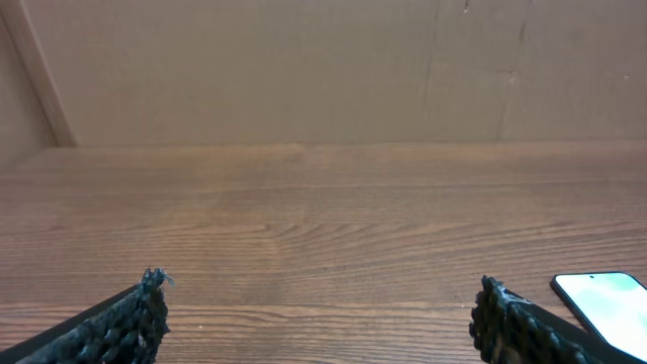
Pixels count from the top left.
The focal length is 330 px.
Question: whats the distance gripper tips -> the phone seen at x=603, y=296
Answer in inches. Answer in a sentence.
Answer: Right now, the phone seen at x=603, y=296 is 12.8 in from the gripper tips.

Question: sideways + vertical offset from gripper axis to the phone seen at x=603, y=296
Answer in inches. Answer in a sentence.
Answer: The in-plane displacement from the gripper axis to the phone seen at x=603, y=296 amounts to 9.8 in right and 5.8 in down.

